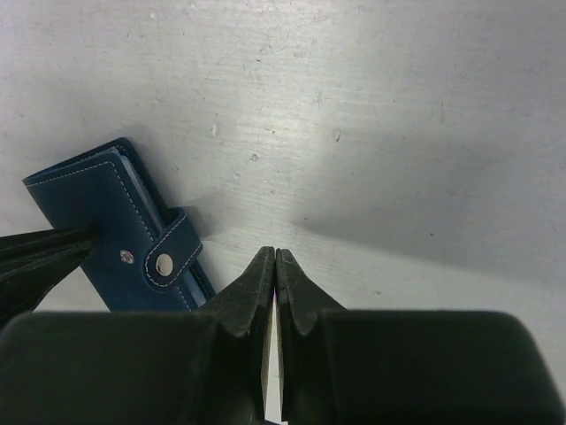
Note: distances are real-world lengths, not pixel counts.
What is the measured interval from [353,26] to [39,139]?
171 millimetres

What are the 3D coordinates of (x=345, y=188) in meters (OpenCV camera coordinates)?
(0.027, -0.010, 0.149)

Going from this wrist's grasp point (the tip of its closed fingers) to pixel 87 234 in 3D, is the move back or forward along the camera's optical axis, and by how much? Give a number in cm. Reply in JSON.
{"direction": "forward", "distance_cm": 2.3}

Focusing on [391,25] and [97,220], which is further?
[97,220]

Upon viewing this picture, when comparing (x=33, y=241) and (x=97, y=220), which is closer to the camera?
(x=33, y=241)

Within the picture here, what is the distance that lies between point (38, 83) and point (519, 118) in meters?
0.21

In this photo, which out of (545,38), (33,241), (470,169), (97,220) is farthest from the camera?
(97,220)

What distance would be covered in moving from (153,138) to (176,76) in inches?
1.31

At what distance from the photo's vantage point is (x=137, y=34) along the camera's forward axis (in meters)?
0.14

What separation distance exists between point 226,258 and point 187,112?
0.08 meters

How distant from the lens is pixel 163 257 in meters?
0.16

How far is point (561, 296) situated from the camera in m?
0.14

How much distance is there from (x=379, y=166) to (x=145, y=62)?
0.11 metres

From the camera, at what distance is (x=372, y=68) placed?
0.12 meters

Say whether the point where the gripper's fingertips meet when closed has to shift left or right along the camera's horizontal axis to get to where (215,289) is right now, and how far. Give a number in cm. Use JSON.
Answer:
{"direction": "left", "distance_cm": 3.5}

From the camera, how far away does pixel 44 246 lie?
0.15 m

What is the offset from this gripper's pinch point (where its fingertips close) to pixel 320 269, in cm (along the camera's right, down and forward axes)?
(2.3, 1.0, 2.5)

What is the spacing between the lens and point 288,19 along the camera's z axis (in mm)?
124

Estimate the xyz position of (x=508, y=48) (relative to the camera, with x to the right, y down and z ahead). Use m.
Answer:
(0.073, -0.052, 0.110)

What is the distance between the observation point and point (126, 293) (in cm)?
19.6

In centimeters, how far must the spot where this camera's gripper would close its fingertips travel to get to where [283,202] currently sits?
2.6

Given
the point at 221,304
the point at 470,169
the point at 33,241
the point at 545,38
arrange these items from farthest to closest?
the point at 33,241
the point at 470,169
the point at 545,38
the point at 221,304

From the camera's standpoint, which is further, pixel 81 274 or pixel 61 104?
pixel 81 274

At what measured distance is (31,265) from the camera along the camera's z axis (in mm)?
146

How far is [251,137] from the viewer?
0.15 meters

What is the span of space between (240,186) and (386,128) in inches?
2.76

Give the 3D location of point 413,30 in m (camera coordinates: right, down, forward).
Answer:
(0.044, -0.060, 0.115)
